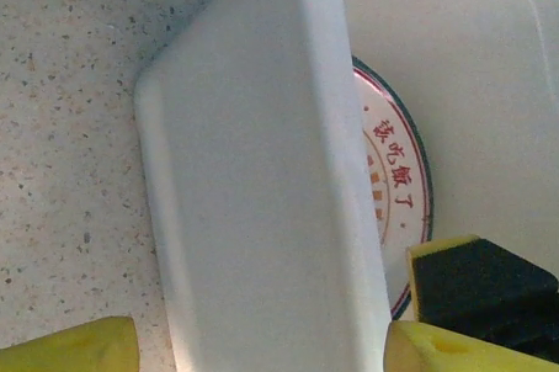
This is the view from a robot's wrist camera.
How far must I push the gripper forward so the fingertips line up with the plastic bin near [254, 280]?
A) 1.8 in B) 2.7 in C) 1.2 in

B

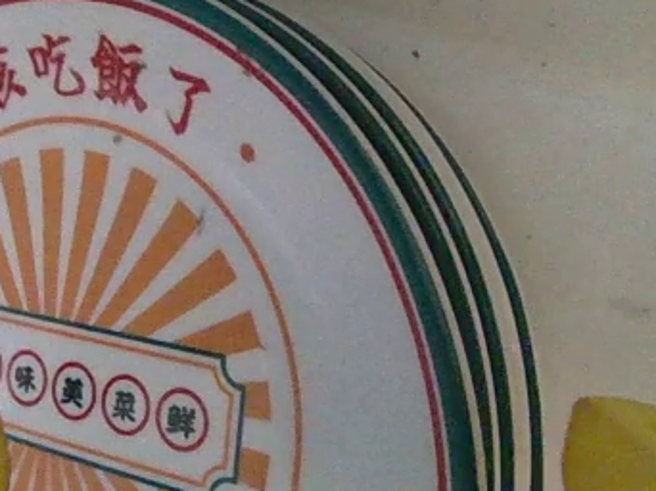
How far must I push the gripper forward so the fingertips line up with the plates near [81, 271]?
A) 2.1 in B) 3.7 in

A

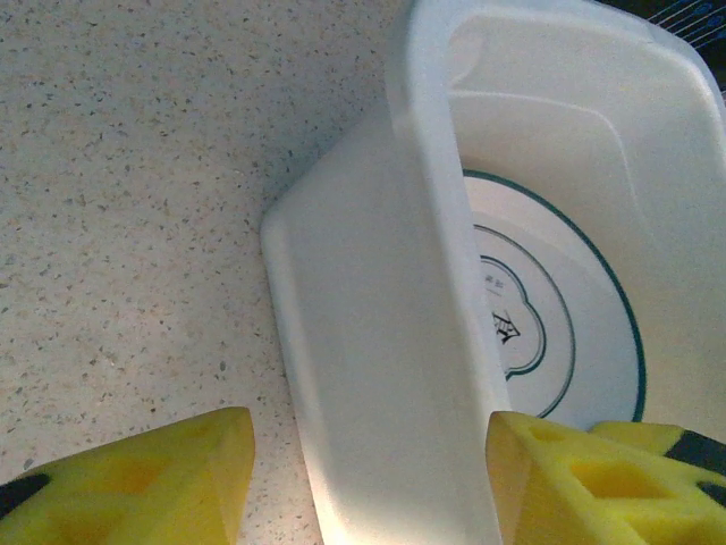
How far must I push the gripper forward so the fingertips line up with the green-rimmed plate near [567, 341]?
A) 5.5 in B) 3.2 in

A

